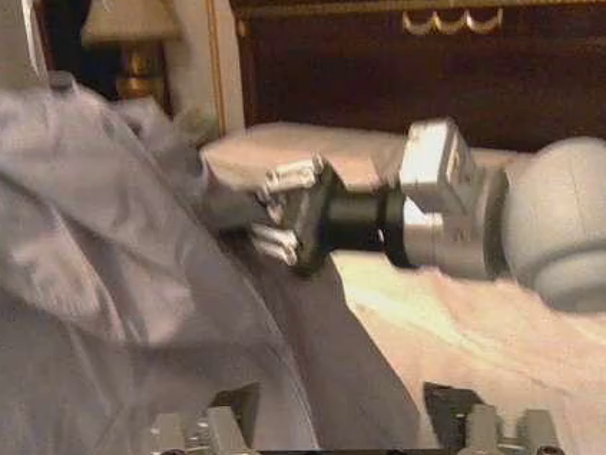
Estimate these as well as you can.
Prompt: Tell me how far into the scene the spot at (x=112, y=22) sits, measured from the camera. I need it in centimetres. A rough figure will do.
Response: 243 centimetres.

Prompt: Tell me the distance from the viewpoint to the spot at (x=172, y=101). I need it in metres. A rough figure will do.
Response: 2.91 metres.

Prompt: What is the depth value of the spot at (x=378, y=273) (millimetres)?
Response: 1019 millimetres.

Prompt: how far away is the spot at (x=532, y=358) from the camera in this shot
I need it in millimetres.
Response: 791 millimetres.

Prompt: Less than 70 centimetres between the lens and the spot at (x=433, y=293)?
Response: No.

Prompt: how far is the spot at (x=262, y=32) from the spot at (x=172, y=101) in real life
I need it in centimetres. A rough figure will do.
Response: 81 centimetres.

